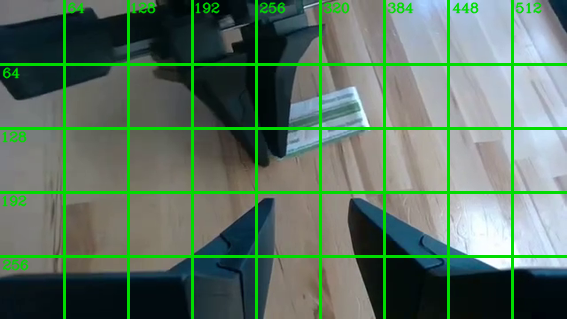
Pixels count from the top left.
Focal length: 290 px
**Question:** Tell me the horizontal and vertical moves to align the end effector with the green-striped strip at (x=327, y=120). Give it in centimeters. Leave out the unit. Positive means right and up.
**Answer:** (+1.7, +0.9)

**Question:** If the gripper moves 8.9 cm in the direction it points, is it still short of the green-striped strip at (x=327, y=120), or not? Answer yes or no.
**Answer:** yes

